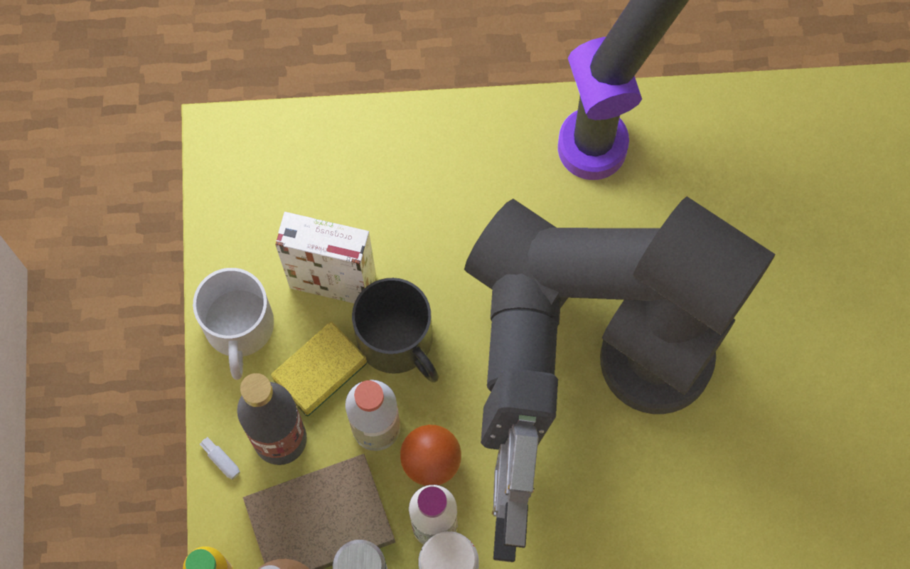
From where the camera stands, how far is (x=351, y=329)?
1.955 m

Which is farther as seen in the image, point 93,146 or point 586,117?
point 93,146

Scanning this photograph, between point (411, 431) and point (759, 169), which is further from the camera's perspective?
point (759, 169)

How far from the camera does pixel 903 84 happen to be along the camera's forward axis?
203.9 cm

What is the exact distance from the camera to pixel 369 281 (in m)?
1.920

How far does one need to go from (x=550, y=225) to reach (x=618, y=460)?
27.3 cm

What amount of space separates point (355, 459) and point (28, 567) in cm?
80.8

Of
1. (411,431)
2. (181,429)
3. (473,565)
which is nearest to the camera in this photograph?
(473,565)

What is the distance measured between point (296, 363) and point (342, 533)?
0.643ft

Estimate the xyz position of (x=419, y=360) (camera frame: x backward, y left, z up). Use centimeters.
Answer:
(-186.9, 3.8, -8.2)

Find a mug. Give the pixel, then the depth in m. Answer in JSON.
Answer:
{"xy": [234, 314], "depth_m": 1.957}

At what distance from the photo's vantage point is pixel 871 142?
79.45 inches

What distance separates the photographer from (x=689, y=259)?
1.673 m

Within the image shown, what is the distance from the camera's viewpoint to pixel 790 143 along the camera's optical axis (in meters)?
2.018

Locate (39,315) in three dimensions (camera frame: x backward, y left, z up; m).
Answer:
(-2.594, 0.623, -0.046)

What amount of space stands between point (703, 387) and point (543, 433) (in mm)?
214

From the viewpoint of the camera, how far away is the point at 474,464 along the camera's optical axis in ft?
6.258

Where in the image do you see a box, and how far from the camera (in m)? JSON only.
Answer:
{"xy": [325, 257], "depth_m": 1.822}

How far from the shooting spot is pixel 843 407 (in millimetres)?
1924
